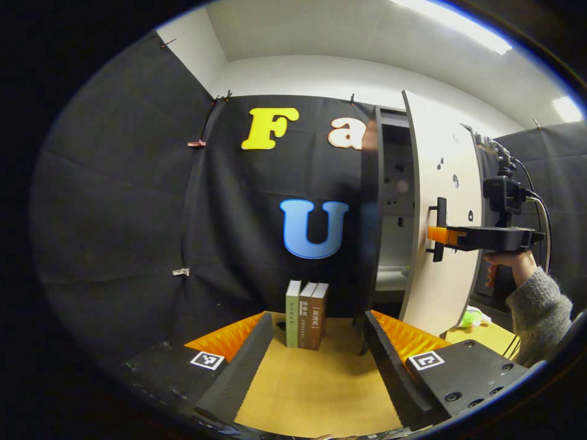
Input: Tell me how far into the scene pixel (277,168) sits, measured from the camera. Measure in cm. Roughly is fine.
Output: around 96 cm
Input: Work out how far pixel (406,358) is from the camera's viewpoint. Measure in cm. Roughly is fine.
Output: around 6 cm
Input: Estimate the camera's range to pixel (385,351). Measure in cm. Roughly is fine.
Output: around 7 cm
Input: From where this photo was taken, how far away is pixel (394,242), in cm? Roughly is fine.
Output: around 76 cm
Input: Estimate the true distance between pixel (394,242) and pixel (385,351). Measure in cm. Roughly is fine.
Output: around 79 cm
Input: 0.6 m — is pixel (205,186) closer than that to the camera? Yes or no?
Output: no
